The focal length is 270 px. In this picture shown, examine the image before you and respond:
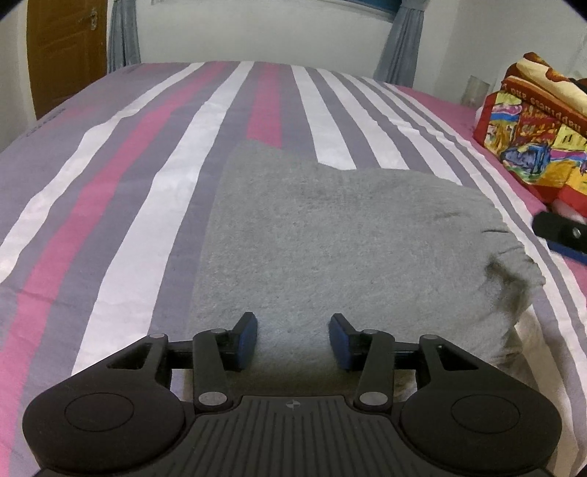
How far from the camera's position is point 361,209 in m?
0.212

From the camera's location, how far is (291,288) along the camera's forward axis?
6.59 inches

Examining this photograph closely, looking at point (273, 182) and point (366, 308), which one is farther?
point (273, 182)

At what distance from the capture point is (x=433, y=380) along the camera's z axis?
0.063 meters

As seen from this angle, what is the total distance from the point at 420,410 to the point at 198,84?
30.97 inches

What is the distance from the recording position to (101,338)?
0.153 metres

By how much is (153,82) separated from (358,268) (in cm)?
82.4

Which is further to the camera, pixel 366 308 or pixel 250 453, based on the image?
pixel 366 308

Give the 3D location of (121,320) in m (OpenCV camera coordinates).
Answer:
(-0.126, 0.050, 0.167)

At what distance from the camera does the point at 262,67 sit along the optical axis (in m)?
0.850

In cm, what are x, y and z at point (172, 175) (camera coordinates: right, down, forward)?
(-14.7, -9.4, 29.9)

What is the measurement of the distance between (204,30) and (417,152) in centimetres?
167.7

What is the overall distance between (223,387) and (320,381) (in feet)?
0.262

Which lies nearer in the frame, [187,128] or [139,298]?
[139,298]

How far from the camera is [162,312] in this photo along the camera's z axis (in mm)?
178

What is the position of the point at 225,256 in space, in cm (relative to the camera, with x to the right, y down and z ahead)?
(-4.6, 0.2, 18.0)

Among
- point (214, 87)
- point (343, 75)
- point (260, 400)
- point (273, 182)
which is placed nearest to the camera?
point (260, 400)

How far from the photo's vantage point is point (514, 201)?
0.426m

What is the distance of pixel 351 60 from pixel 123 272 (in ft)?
6.400

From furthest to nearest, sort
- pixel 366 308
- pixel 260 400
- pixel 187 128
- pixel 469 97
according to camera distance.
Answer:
pixel 469 97, pixel 187 128, pixel 366 308, pixel 260 400

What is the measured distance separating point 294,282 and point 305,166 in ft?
0.401

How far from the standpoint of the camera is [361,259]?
0.597 ft

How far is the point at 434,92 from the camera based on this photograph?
1.651 metres
